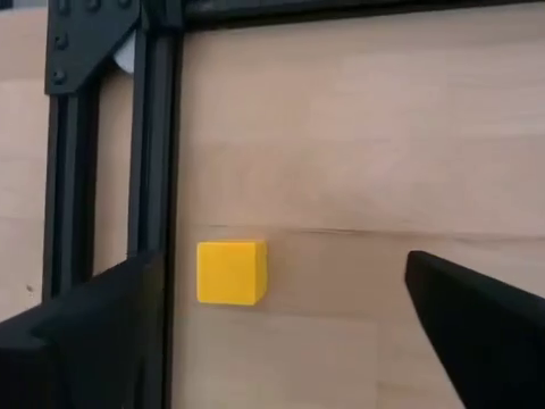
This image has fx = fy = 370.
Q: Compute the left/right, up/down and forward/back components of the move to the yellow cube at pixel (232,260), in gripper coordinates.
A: left: 19mm, then down: 29mm, then forward: 62mm
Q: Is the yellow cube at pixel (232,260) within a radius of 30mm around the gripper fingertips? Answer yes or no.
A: no
